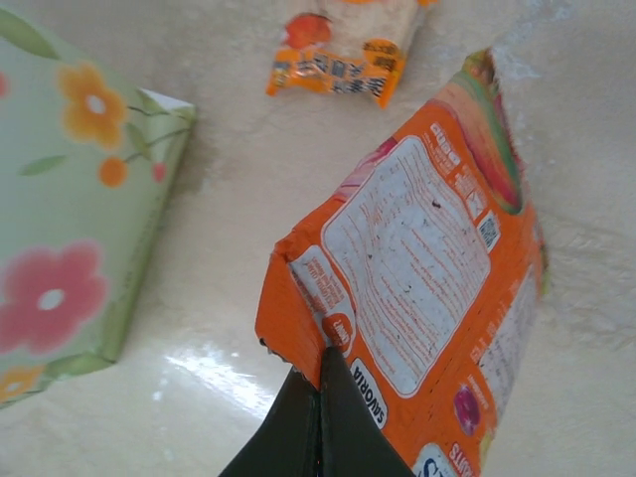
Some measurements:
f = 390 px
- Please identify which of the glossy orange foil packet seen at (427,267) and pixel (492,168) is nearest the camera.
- The glossy orange foil packet seen at (427,267)
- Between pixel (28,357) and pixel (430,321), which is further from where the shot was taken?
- Pixel (28,357)
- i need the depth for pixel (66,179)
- 192 mm
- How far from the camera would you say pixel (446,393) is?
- 124 mm
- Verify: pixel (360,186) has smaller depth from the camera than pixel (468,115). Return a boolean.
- True
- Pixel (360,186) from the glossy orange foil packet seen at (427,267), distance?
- 38 mm
